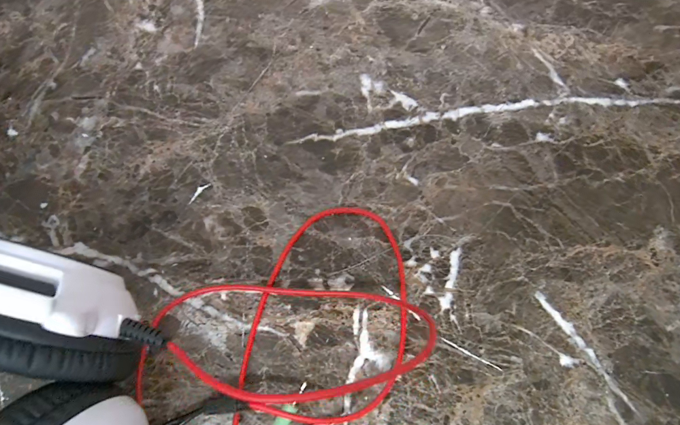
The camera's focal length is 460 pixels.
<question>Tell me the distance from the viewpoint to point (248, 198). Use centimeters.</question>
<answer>30.2 centimeters.</answer>
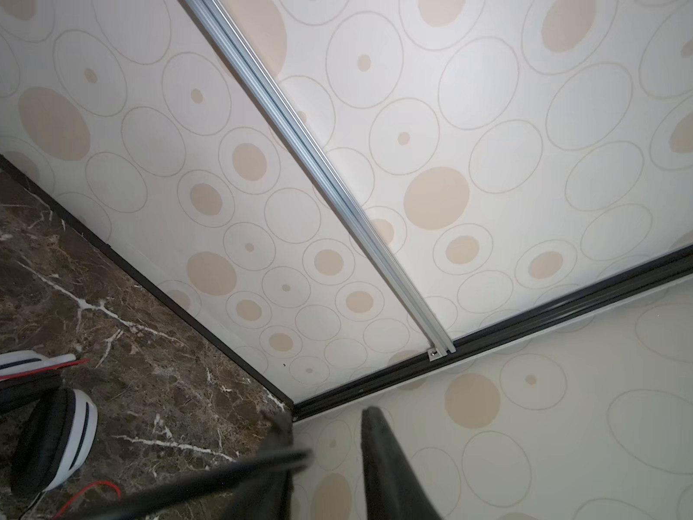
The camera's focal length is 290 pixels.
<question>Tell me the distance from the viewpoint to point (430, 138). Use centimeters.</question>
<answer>44.8 centimeters.</answer>
